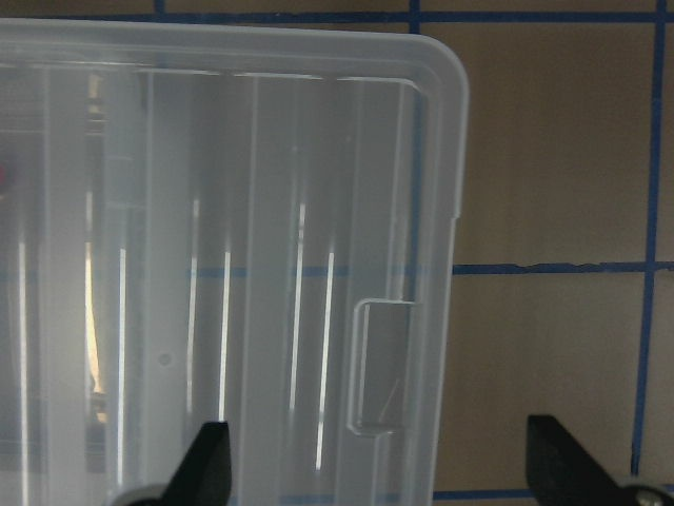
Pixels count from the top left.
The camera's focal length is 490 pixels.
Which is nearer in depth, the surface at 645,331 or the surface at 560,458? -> the surface at 560,458
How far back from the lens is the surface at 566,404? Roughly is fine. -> The surface at 566,404 sits about 503 mm away.
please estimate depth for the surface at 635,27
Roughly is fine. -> Somewhere near 465 mm.
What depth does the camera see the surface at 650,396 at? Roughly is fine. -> Estimated at 505 mm.
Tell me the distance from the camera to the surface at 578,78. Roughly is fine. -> Its depth is about 468 mm.
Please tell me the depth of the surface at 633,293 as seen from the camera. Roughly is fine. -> Its depth is about 492 mm.
